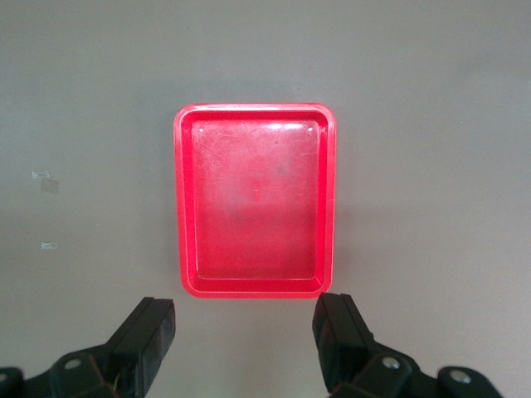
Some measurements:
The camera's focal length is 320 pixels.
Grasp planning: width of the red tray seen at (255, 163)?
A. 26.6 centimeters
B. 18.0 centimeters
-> A.
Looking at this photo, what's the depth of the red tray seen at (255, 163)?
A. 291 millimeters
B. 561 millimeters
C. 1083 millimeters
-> B.
